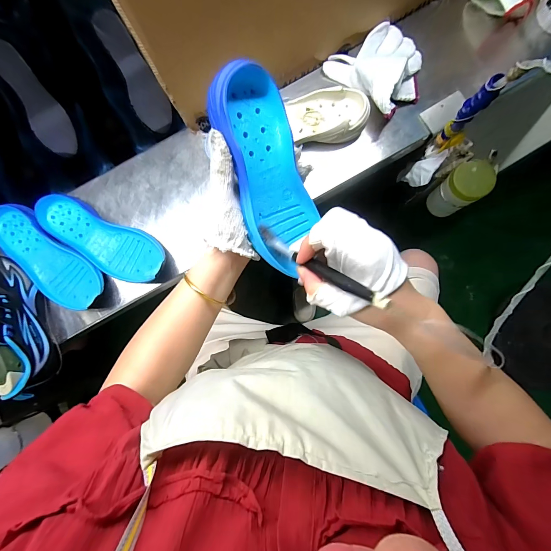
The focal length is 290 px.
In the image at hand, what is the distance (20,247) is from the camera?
505 mm

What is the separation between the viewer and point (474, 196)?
1.828 ft

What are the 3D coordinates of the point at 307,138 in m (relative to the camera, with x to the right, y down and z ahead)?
(0.056, -0.236, 0.502)

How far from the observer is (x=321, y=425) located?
0.671ft

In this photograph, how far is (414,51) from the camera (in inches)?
21.18

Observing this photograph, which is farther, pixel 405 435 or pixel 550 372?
pixel 550 372

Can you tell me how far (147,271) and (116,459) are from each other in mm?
344

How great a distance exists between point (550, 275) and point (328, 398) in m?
1.396

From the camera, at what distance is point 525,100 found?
2.445ft

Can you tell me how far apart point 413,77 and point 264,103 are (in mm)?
388

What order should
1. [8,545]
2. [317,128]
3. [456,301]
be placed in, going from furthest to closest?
[456,301]
[317,128]
[8,545]

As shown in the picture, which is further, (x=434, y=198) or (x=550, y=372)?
(x=550, y=372)

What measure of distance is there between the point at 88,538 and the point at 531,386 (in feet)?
5.643

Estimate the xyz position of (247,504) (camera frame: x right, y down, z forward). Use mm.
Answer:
(-18, 145, 184)

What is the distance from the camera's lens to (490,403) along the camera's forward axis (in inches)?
10.14

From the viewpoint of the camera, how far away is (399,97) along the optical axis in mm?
522

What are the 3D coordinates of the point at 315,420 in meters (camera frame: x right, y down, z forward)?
(0.028, 0.103, 0.207)

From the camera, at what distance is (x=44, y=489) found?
0.190 metres

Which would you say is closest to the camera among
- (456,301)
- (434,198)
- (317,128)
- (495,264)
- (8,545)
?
(8,545)

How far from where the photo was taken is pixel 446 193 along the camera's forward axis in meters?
0.598

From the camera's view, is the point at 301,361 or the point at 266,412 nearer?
the point at 266,412

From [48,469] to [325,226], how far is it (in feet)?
0.930

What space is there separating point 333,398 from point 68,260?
0.509 metres
